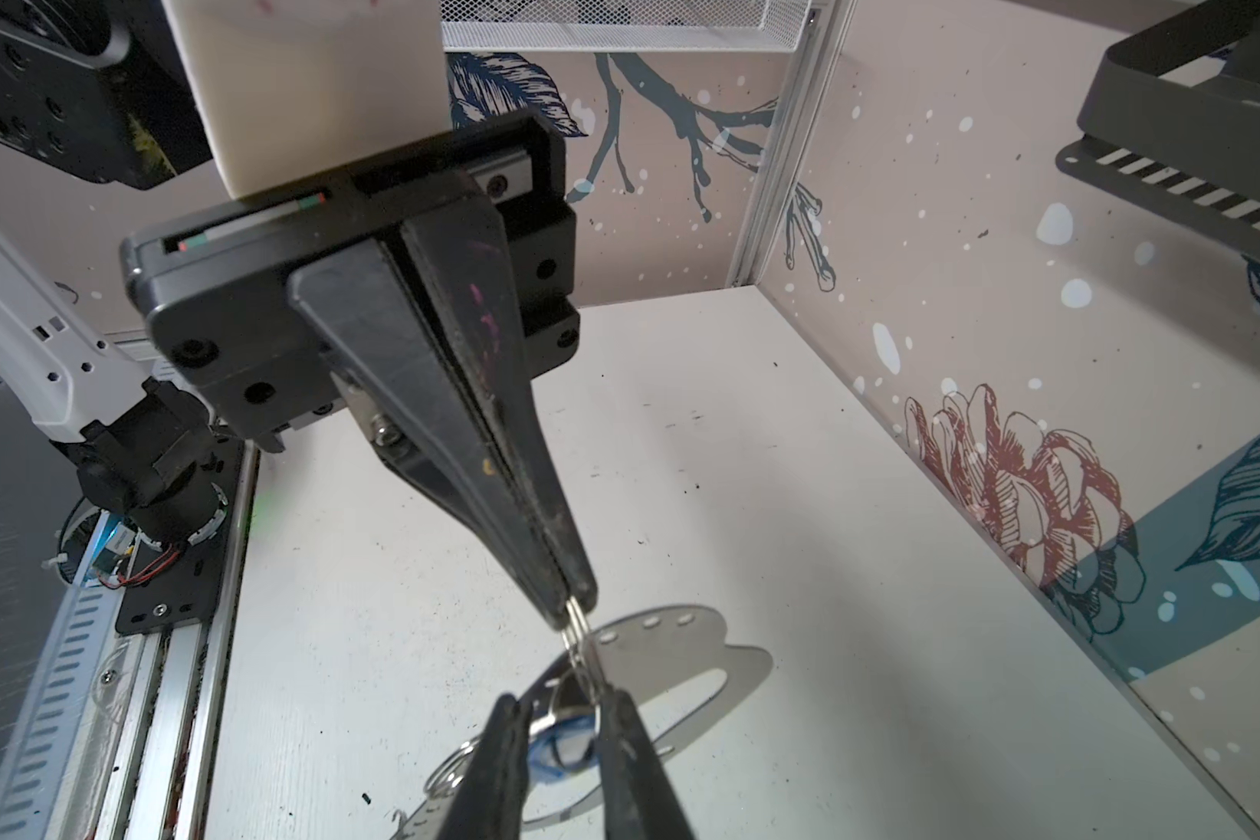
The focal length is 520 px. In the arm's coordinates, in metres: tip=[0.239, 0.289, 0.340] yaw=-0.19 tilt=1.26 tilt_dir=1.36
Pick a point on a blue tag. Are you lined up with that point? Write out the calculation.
Blue tag: pixel (562, 747)
Where the gripper would land if lowered vertically: (555, 729)
Offset right in the picture ≈ 0.001 m
Offset up in the picture ≈ -0.002 m
Picture right, in the arm's axes = (cos(yaw), sin(yaw)) = (cos(-0.19), sin(-0.19)) = (0.982, -0.189)
Picture up, in the arm's axes = (-sin(yaw), cos(yaw)) = (0.189, 0.982)
Move = offset right × picture right + offset up × picture up = 0.001 × (0.982, -0.189) + (-0.002) × (0.189, 0.982) = (0.001, -0.002) m
New position = tip + move = (0.239, 0.289) + (0.001, -0.002) = (0.240, 0.287) m
Length of the move = √(0.001² + (-0.002)²) = 0.002 m
Lined up (within 0.02 m)? 0.002 < 0.02, so yes
